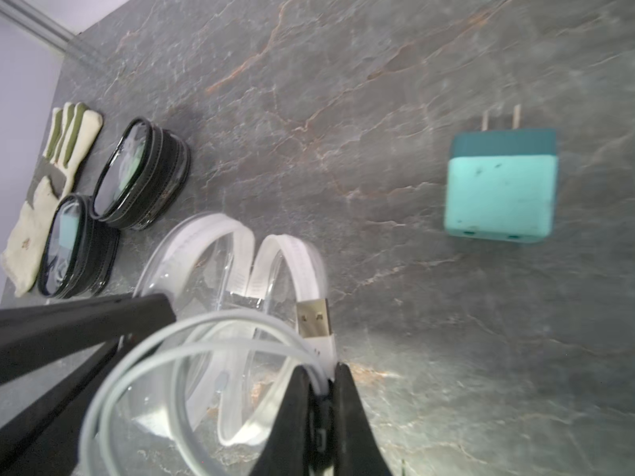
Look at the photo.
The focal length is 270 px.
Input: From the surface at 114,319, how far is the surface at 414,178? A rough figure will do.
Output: Just about 16cm.
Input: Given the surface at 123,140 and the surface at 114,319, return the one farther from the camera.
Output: That would be the surface at 123,140.
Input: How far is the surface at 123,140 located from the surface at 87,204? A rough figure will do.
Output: Close to 7cm.
